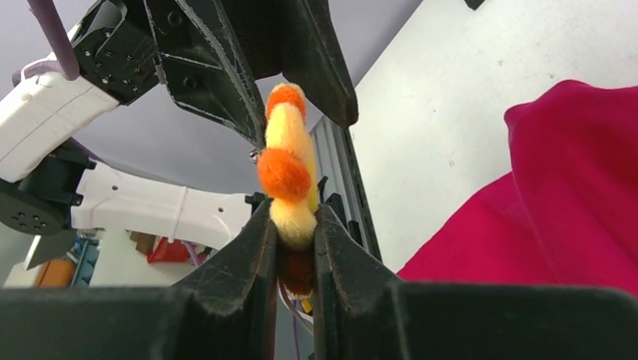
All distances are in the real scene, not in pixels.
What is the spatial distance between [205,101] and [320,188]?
1.594 ft

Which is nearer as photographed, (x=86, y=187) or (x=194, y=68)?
(x=194, y=68)

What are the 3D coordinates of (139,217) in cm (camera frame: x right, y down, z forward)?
(-20.2, 4.2, 48.2)

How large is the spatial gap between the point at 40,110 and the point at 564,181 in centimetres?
38.1

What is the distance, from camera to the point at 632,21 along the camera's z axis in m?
0.351

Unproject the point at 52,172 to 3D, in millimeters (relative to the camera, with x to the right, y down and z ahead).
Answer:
(-277, -8, 439)

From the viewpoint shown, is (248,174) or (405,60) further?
(248,174)

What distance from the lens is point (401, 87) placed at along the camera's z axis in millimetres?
612

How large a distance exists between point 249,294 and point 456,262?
38.8cm

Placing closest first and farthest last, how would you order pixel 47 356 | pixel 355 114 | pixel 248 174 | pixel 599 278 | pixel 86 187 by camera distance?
pixel 47 356 → pixel 355 114 → pixel 599 278 → pixel 86 187 → pixel 248 174

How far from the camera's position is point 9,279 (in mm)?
2306

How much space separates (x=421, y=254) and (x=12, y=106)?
1.340ft

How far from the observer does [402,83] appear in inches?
24.22

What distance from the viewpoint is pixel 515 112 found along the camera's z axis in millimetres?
252

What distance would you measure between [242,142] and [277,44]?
24.47 inches

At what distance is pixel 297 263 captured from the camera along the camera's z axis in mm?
121

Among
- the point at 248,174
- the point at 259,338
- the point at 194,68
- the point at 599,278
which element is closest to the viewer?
the point at 259,338

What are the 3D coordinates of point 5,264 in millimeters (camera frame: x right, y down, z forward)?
(-1764, 478, 2381)

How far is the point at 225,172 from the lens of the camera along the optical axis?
0.873 meters

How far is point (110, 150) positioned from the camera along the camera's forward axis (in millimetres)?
800

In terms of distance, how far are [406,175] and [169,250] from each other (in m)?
2.438

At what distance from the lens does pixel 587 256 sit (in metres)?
0.227

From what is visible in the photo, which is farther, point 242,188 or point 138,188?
point 242,188
